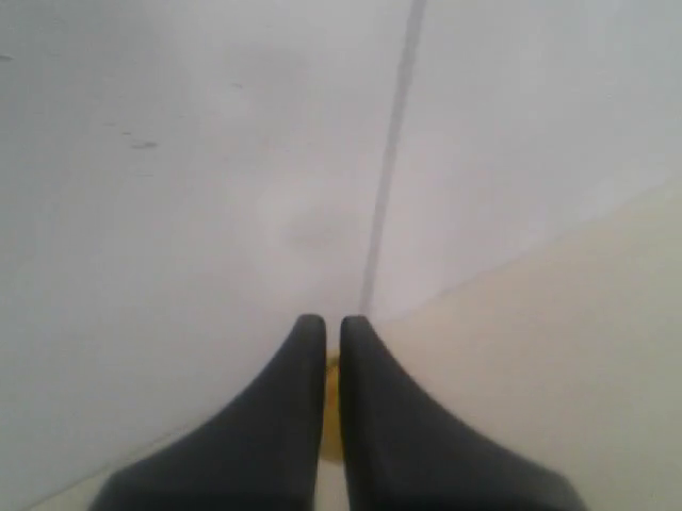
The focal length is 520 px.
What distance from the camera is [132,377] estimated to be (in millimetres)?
540

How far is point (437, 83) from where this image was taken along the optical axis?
568 mm

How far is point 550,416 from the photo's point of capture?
1.606 ft

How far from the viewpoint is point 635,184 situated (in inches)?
31.08

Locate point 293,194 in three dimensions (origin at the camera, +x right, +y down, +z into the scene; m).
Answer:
(-0.047, -0.039, 0.544)

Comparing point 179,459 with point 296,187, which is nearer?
point 179,459

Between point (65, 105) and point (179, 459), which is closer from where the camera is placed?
point (179, 459)

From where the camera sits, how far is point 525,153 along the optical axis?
2.187ft

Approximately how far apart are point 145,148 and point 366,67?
0.225 meters

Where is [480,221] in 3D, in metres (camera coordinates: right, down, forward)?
(0.182, -0.013, 0.678)

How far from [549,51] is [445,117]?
0.152 metres

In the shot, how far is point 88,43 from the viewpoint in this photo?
413 millimetres

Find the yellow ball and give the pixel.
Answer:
(331, 409)

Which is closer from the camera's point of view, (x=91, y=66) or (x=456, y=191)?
(x=91, y=66)

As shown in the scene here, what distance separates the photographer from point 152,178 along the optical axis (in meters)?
0.474

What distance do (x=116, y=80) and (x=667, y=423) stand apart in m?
0.545

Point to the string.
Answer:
(391, 160)

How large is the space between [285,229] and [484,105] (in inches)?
10.70

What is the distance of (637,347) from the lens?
21.11 inches
